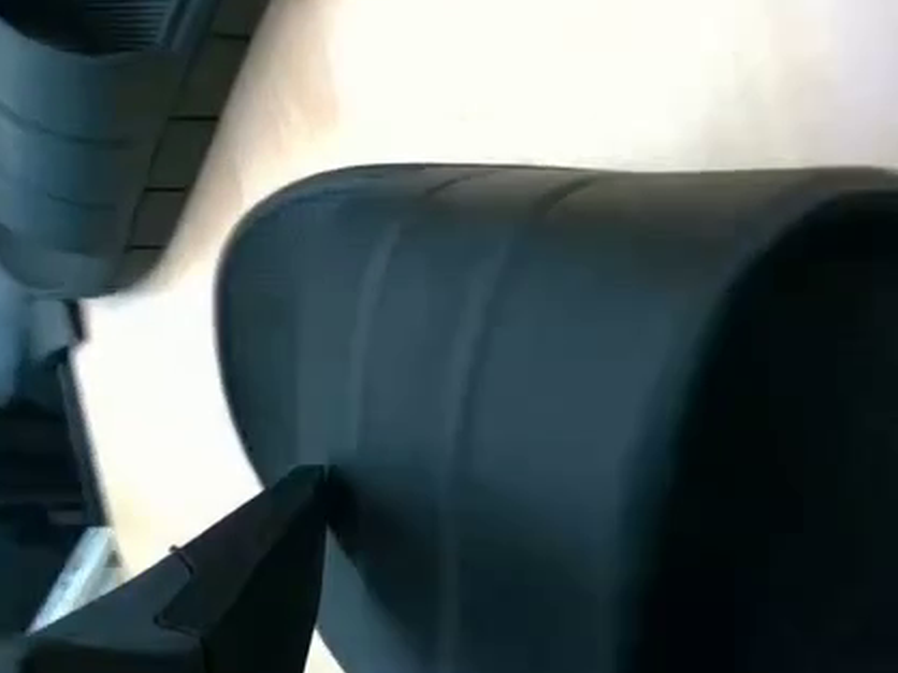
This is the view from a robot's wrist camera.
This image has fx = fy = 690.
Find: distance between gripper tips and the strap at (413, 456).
1.8 cm
